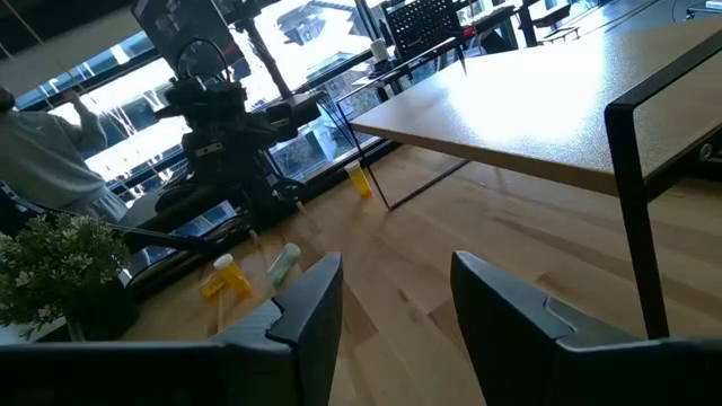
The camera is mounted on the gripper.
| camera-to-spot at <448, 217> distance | 18.7 inches |
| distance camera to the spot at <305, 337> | 2.4 inches |
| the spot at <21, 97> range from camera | 107.6 inches |
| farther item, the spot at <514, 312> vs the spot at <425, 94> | the spot at <425, 94> |
